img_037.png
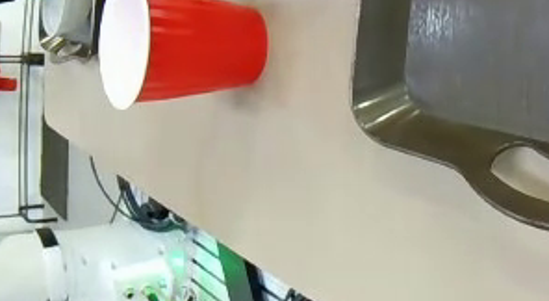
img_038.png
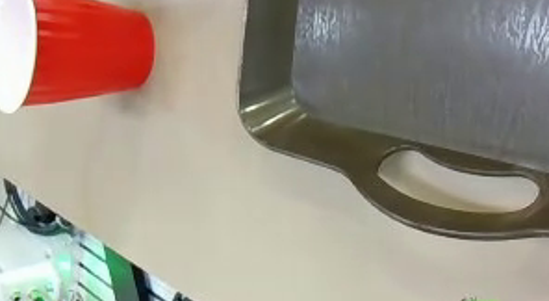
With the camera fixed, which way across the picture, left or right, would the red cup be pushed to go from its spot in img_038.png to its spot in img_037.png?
right

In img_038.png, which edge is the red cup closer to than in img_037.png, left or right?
left

